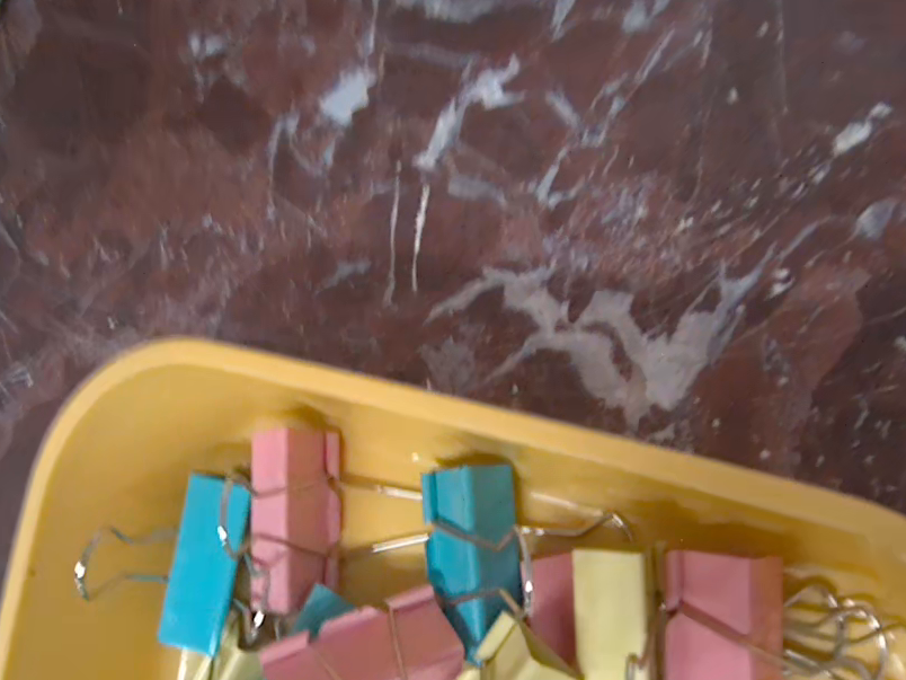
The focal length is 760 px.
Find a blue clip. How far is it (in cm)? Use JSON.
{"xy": [468, 499], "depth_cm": 20.9}
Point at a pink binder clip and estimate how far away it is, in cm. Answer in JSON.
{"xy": [295, 527], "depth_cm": 22.3}
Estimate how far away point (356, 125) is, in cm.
25.6
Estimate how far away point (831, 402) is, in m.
0.200
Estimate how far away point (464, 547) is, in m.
0.212
